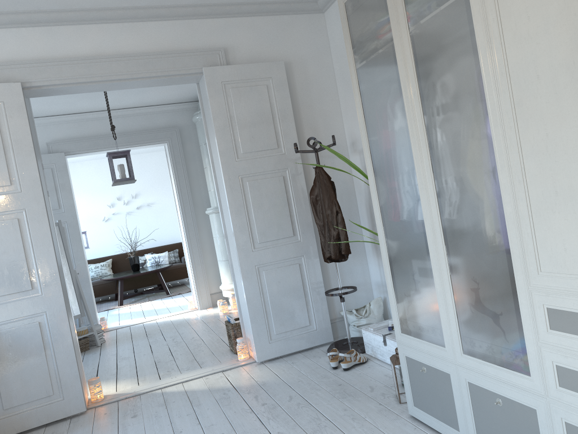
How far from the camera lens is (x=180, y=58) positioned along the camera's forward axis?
12.6 ft

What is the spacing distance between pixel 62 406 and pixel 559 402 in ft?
10.2

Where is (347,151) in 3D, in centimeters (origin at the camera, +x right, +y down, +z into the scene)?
(50, -64, 431)

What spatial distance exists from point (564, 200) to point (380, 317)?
8.92 ft

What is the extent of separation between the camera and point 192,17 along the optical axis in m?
3.89

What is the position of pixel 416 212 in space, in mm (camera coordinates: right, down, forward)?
(1170, -129, 4602)

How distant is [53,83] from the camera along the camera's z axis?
140 inches

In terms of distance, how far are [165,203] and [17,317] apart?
7.42 m

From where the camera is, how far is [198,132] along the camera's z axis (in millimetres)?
6623

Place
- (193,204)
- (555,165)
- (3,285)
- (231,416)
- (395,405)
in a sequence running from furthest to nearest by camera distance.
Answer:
(193,204) > (3,285) > (231,416) > (395,405) > (555,165)

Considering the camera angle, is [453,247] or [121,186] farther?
[121,186]

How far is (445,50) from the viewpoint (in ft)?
14.3

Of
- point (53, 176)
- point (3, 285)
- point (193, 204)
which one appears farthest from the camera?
point (193, 204)

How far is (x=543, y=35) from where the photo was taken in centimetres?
145

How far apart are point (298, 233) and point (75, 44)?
2.17 m

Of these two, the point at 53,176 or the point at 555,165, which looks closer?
the point at 555,165

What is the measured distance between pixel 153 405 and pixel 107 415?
317 millimetres

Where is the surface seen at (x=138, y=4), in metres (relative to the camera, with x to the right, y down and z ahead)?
(-1.10, -1.61, 3.65)

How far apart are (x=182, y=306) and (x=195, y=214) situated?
1.49 meters

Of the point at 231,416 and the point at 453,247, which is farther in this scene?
the point at 453,247

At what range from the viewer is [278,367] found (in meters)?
3.80

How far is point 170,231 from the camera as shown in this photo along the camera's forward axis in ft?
35.0

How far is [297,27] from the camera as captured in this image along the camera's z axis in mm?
4186
